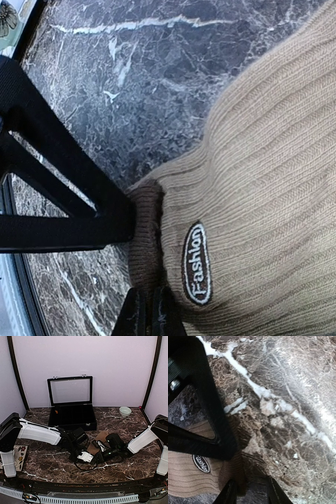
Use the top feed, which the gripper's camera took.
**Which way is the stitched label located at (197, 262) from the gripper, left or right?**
right

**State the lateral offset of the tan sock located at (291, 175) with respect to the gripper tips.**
right: 4 cm

